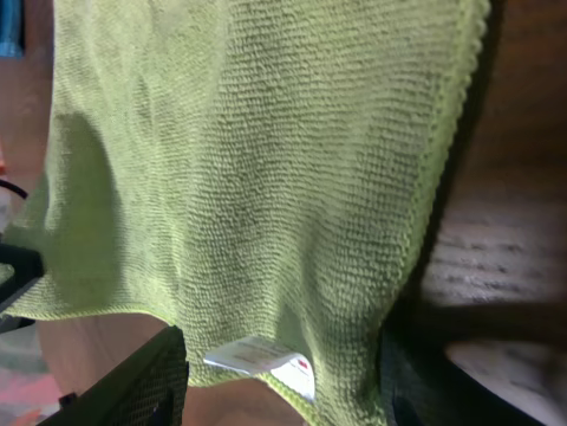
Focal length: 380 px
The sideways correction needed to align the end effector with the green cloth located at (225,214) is 1.6 cm left.
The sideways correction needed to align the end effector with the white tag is 0.8 cm left.
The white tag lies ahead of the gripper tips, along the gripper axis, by 1.9 cm.
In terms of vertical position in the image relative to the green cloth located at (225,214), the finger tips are further down.
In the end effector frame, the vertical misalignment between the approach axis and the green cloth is 2.2 cm up.
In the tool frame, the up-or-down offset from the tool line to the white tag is 2.0 cm down.
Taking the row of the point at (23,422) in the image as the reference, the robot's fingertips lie above it.
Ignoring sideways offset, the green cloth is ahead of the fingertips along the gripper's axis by 3.4 cm.
